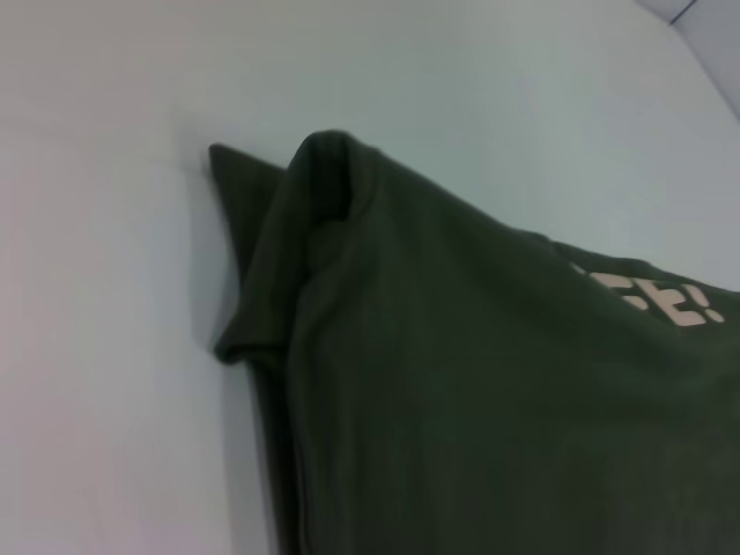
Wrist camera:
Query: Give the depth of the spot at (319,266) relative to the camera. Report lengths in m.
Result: 0.323 m
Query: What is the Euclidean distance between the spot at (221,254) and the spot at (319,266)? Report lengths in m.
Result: 0.045 m
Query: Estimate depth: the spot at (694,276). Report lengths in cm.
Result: 59.0 cm
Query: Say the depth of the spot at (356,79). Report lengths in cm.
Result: 46.2 cm
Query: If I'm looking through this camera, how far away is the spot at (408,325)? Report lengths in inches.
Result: 13.4 in
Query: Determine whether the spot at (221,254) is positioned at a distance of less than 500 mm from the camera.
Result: Yes
